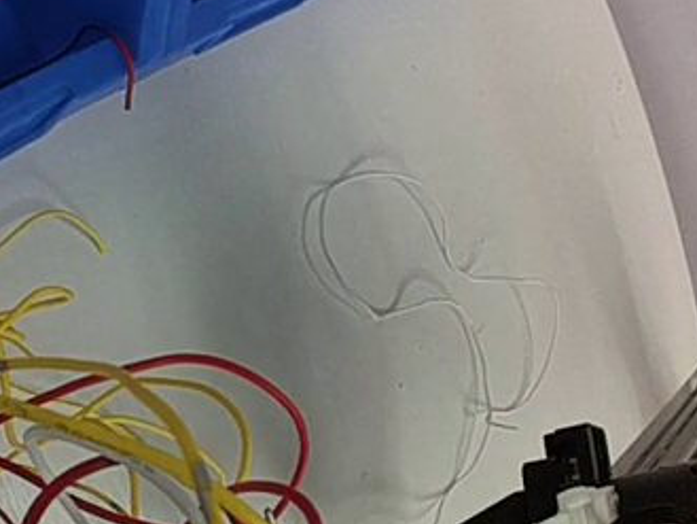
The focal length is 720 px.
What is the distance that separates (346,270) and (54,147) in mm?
157

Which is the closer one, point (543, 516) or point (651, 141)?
point (543, 516)

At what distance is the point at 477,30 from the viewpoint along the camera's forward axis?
495mm

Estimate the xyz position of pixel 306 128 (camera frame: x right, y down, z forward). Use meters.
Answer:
(-0.021, -0.068, 0.362)

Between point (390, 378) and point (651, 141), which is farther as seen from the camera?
point (651, 141)

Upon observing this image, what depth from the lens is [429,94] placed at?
439mm

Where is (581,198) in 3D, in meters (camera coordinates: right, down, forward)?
(0.185, -0.050, 0.551)

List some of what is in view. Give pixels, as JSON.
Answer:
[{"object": "cables", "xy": [90, 474]}]

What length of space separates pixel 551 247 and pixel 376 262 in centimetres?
18.2

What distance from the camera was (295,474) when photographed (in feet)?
1.04

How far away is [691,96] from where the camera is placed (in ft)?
2.26

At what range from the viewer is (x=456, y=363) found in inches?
16.12

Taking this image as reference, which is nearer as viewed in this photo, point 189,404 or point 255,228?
point 189,404

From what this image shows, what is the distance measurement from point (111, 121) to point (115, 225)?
45mm

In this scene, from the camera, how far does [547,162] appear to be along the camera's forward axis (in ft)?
1.72

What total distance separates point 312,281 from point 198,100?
0.10 m

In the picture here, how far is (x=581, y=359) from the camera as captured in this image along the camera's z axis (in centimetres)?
50.8

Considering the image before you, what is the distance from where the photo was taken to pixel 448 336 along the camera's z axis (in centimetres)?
40.8
